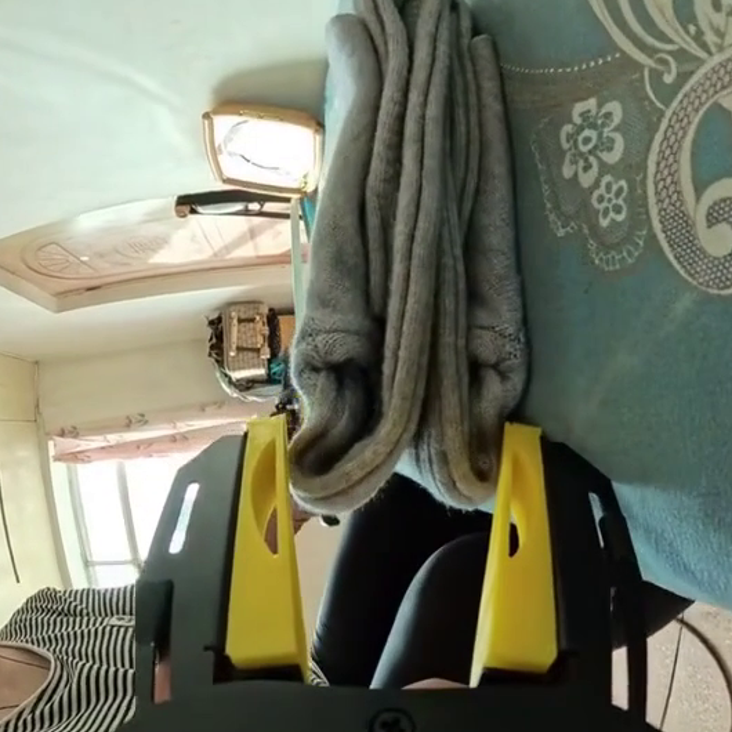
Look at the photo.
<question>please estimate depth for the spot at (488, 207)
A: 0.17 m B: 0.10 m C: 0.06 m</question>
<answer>A: 0.17 m</answer>
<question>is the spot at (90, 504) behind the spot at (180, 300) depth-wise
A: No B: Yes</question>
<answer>B: Yes</answer>
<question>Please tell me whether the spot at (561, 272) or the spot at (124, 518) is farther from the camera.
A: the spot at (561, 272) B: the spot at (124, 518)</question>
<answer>B: the spot at (124, 518)</answer>
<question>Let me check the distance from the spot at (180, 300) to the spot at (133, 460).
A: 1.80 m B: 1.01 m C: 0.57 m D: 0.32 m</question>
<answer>A: 1.80 m</answer>
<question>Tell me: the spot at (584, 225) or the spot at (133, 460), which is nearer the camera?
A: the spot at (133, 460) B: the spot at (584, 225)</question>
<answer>B: the spot at (584, 225)</answer>
